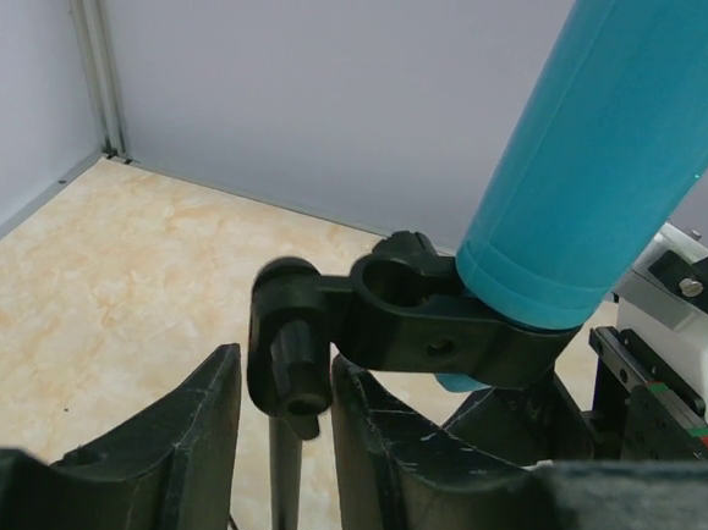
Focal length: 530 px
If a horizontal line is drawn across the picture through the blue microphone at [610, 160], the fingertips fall below it.
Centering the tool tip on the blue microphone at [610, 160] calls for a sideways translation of 53 millimetres to the right.
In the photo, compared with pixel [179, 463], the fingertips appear higher.
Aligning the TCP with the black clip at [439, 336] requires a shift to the right.
